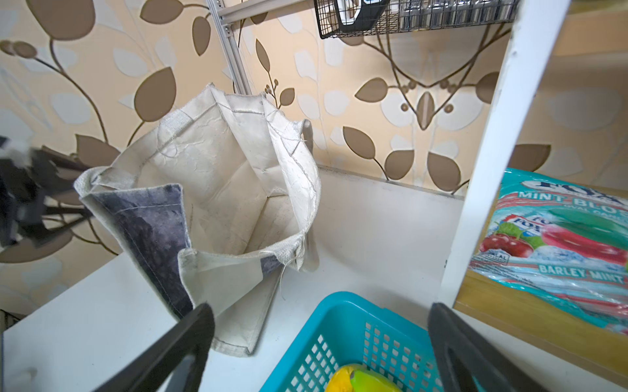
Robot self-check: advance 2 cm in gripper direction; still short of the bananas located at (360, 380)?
yes
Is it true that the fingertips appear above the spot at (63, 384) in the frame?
yes
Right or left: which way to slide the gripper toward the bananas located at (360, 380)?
right
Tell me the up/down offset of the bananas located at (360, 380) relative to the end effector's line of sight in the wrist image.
16.9 cm down
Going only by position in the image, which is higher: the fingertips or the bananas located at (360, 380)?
the fingertips
